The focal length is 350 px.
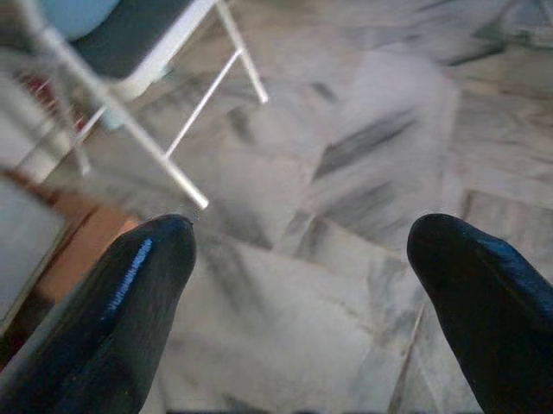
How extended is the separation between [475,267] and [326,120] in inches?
39.13

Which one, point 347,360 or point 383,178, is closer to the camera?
point 347,360

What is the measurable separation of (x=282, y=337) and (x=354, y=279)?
0.206 m

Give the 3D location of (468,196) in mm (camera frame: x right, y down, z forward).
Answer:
(465, -25, 862)

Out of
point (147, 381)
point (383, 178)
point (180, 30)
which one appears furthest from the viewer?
point (383, 178)

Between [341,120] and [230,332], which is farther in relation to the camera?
[341,120]

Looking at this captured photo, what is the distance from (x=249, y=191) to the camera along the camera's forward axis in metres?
0.939

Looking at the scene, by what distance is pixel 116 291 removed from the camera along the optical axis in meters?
0.061

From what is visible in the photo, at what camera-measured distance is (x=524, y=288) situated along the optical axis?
0.206 feet

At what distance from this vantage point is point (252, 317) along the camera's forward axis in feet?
2.585

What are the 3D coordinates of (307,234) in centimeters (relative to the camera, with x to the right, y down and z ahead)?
(6.8, 6.8, 86.5)

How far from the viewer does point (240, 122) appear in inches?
41.91

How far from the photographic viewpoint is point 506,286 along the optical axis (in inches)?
2.57

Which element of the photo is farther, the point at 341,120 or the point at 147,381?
the point at 341,120

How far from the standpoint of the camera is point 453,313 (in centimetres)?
8.2

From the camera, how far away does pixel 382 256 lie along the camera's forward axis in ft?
2.677

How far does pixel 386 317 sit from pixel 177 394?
47.0cm

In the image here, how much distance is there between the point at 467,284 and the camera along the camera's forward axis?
77mm

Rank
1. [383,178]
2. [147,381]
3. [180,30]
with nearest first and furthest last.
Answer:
1. [147,381]
2. [180,30]
3. [383,178]

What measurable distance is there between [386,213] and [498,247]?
0.819 metres

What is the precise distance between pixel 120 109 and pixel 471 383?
0.718m

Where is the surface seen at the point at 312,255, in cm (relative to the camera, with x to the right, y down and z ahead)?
(7.9, 11.8, 83.8)

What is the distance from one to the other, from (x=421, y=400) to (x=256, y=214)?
0.536 m
